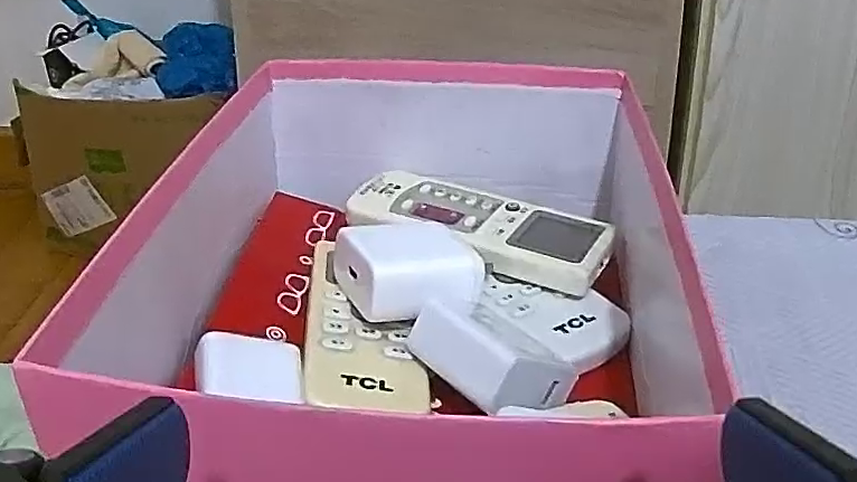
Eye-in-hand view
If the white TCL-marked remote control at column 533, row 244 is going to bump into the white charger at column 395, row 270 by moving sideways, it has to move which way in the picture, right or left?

left

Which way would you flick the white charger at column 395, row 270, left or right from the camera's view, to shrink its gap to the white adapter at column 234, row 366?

left

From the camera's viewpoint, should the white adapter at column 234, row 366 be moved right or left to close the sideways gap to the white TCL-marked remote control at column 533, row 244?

right

